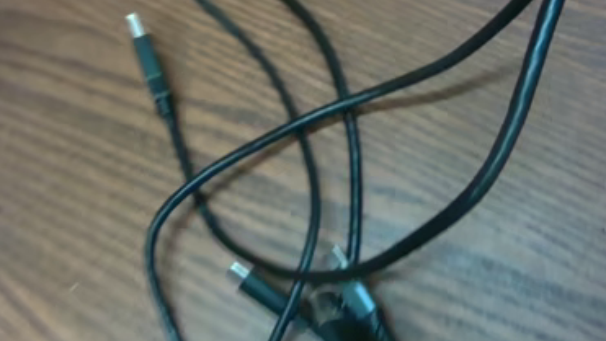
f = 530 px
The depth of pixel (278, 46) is 0.241 metres.
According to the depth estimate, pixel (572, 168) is 0.204 metres from the camera.
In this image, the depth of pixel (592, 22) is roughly 0.219 metres.
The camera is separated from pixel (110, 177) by 0.236 metres.
